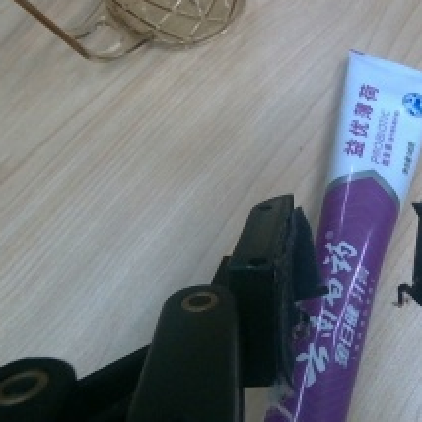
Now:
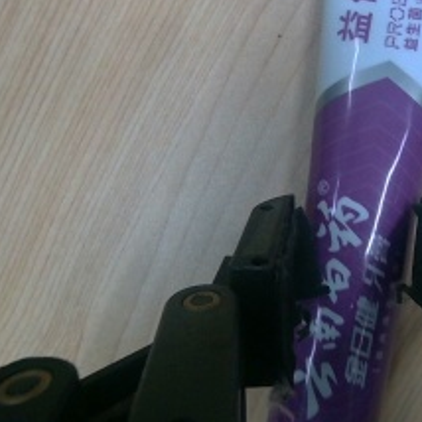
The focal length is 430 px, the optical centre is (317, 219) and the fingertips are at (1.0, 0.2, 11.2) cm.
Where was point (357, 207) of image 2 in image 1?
[350, 247]
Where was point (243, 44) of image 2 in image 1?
[276, 149]
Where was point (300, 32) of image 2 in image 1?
[315, 148]
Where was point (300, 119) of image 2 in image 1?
[310, 199]
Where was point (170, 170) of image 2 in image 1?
[212, 223]
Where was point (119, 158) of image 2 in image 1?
[174, 210]
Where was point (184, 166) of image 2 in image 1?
[222, 222]
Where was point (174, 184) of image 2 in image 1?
[213, 233]
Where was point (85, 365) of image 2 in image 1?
[93, 366]
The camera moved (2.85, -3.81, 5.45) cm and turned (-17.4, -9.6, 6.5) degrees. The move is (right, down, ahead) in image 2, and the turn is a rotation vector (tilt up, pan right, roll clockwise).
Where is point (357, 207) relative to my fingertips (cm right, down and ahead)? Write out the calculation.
In image 1: (350, 247)
Lens distortion: small
Without the rotation = (350, 247) rotated by (17.4, 9.6, -6.5) degrees = (422, 105)
Disparity in y = 105 - 207 = -102 px
Pixels from centre = 105 - 219 = -114 px
Depth = (focal length * move down - pixels from centre * move ahead) / disparity = (430 * (-3.81) - (-114) * 5.45) / (-102) = (-1638.3 - (-621.3)) / (-102) = -1017 / (-102) = 10.0 cm
Right of the camera = (x - centre x) * depth / focal length = (357 - 317) * 10.0 / 430 = 0.9 cm
Down from the camera = (y - centre y) * depth / focal length = (207 - 219) * 10.0 / 430 = -0.3 cm
Offset = (right, down, depth) - fingertips = (0.9, -0.3, 10.0) - (1.0, 0.2, 11.2) = (-0.1, -0.5, -1.2) cm
Is that point where the fingertips would close? yes
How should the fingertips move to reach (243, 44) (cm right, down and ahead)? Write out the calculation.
In image 1: (276, 149)
Lens distortion: small
Without the rotation = (276, 149) rotated by (17.4, 9.6, -6.5) degrees = (332, 5)
Disparity in x = 332 - 243 = 89 px
Pixels from centre = 332 - 317 = 15 px
Depth = (focal length * move right - pixels from centre * move ahead) / disparity = (430 * 2.85 - 15 * 5.45) / 89 = (1225.5 - 81.75) / 89 = 1143.75 / 89 = 12.9 cm
Right of the camera = (x - centre x) * depth / focal length = (243 - 317) * 12.9 / 430 = -2.2 cm
Down from the camera = (y - centre y) * depth / focal length = (44 - 219) * 12.9 / 430 = -5.2 cm
Offset = (right, down, depth) - fingertips = (-2.2, -5.2, 12.9) - (1.0, 0.2, 11.2) = (-3.2, -5.4, 1.7) cm
Is that point where the fingertips would close? no
